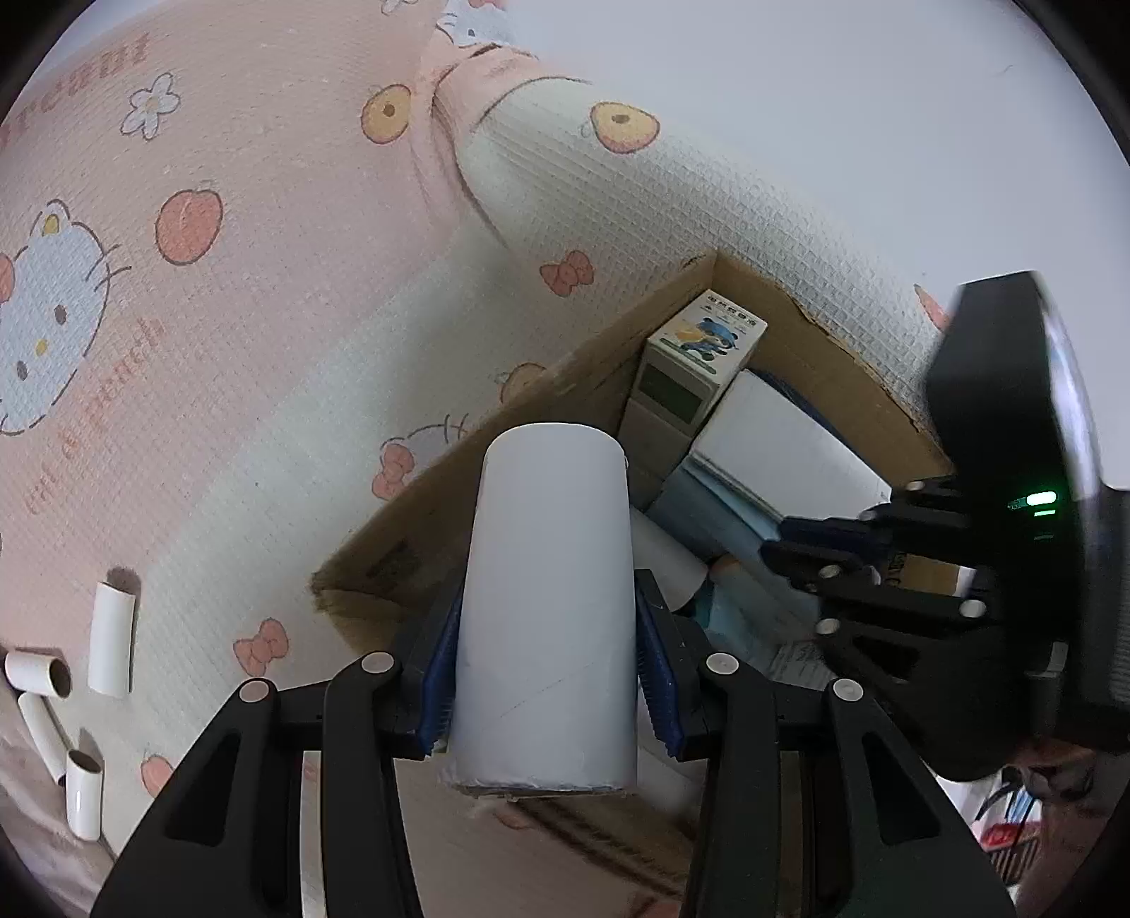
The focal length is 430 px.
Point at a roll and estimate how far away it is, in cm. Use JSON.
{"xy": [543, 718], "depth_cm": 7.9}
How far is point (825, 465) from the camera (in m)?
0.215
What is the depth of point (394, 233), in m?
0.355
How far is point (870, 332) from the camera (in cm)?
21.4
